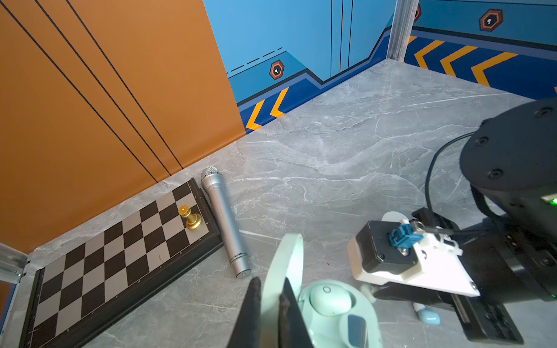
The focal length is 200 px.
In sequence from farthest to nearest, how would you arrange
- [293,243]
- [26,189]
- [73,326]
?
[26,189]
[73,326]
[293,243]

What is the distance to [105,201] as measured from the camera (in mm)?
491

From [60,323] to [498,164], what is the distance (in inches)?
21.02

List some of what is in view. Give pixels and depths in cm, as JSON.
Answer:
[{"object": "silver microphone", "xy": [225, 221], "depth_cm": 36.7}, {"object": "pale green charging case", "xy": [330, 334], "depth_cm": 9.7}, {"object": "gold pawn", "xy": [192, 219], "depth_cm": 35.2}]

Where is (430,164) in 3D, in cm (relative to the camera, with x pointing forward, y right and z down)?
(39.1, 28.1, -1.6)

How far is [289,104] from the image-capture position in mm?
636

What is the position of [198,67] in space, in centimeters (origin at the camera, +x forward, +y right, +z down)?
(44.5, -17.7, -22.2)

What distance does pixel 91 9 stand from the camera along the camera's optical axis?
31.5 cm

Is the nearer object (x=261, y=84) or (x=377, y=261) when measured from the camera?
(x=377, y=261)

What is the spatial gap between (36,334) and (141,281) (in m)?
0.159

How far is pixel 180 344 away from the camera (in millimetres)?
288

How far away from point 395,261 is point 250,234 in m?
0.265

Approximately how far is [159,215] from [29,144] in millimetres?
266

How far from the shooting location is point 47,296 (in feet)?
1.062

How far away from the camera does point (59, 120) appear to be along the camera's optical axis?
0.366 m

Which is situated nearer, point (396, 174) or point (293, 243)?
point (293, 243)

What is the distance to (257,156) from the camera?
1.679 feet

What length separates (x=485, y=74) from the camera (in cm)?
57.6
